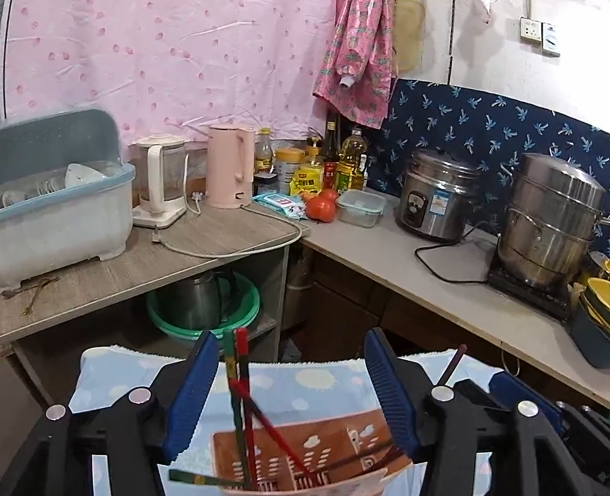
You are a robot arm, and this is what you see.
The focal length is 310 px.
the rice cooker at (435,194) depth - 852 millimetres
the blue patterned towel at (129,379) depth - 361 millimetres
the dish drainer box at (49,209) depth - 406 millimetres
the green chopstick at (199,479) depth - 128 millimetres
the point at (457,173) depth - 822 millimetres
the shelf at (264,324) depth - 973 millimetres
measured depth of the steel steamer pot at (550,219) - 559 millimetres
